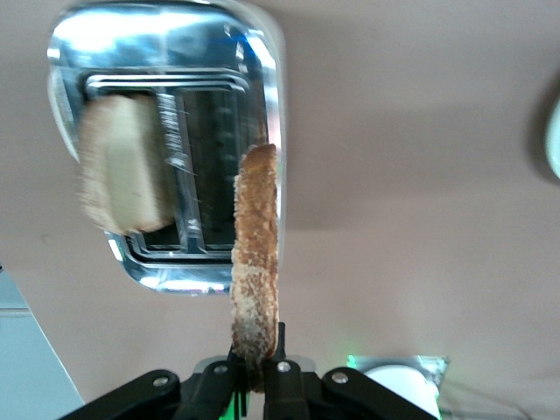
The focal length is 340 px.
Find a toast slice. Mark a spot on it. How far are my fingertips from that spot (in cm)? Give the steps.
Where the fingertips would meet: at (261, 341), depth ~ 16.4 cm
Toast slice: at (256, 262), depth ~ 12.0 cm
Forward = object depth - fingertip depth = 12.0 - 16.4 = -4.4 cm
Right of the fingertips ~ 0.1 cm
Down from the fingertips ~ -4.5 cm
Total distance = sqrt(forward**2 + right**2 + down**2) = sqrt((-4.4)**2 + 0.1**2 + (-4.5)**2) = 6.3 cm
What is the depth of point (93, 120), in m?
0.211
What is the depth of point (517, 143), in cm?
42.7
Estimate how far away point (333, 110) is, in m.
0.411
